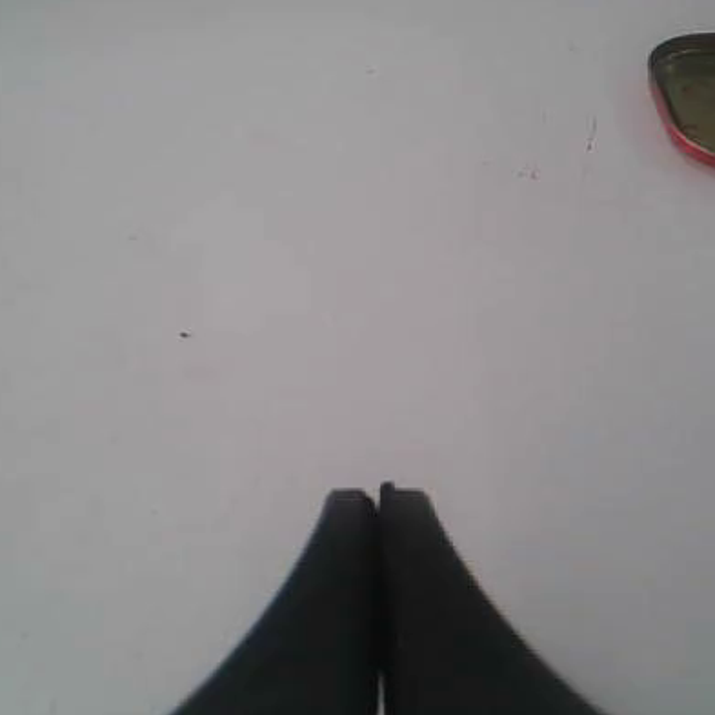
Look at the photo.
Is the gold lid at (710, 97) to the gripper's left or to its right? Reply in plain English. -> From what I can see, right.
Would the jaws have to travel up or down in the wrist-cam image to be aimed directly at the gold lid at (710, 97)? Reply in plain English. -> Up, in the image.
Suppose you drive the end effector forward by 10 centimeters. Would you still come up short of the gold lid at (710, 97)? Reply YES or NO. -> YES.
